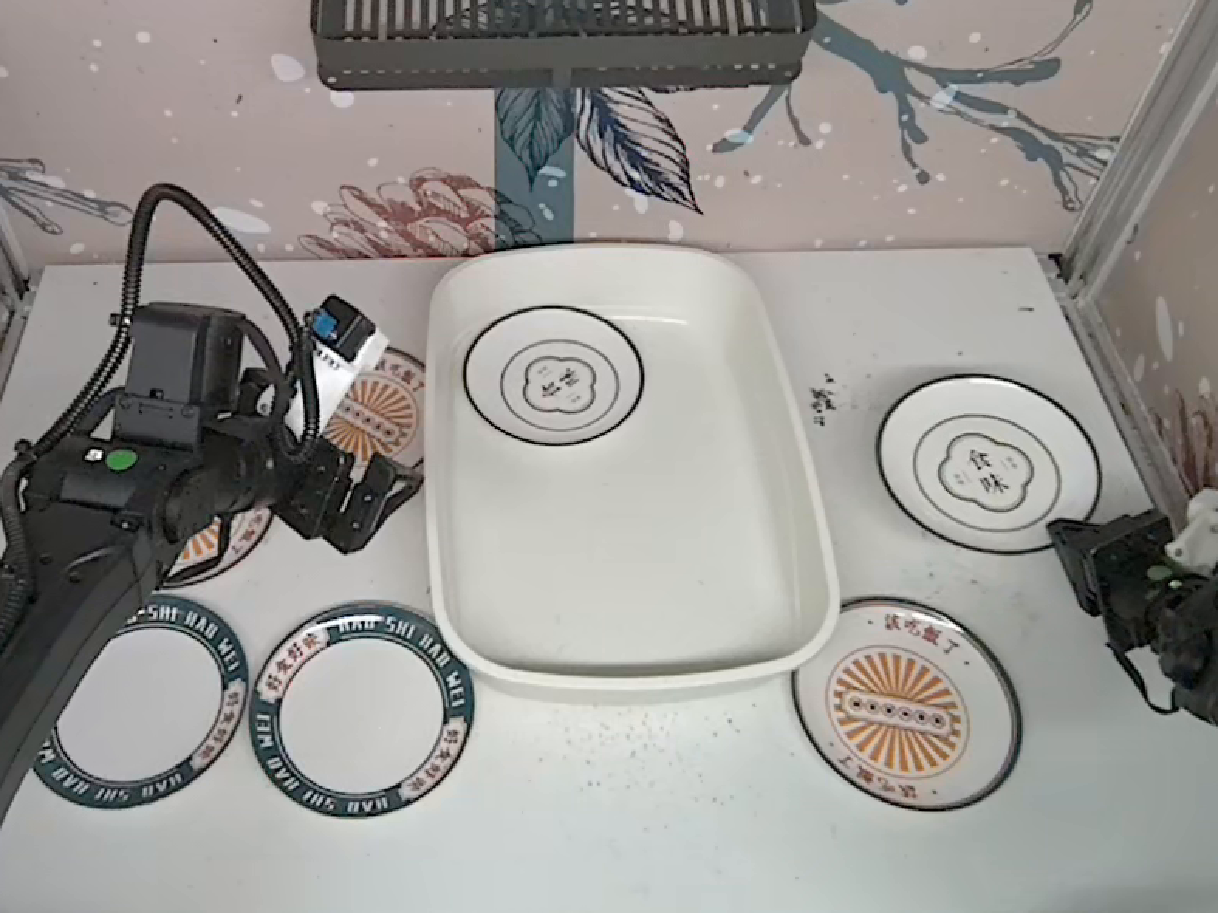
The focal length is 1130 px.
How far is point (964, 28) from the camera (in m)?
1.059
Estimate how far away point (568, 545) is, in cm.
100.4
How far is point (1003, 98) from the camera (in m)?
1.112
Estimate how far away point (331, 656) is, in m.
0.946
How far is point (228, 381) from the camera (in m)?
0.658
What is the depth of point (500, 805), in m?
0.868
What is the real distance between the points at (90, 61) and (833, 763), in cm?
90.7
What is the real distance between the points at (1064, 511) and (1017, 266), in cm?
39.0
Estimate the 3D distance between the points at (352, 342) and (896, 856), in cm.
57.2
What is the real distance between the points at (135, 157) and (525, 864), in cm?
78.2
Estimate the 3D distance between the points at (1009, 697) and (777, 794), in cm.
20.9
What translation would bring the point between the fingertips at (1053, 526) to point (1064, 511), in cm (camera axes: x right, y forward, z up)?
1.3, 0.7, 1.2
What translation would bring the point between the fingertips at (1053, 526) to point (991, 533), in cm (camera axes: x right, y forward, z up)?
-4.9, 0.4, -0.6
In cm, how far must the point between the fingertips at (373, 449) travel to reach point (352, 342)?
13.7
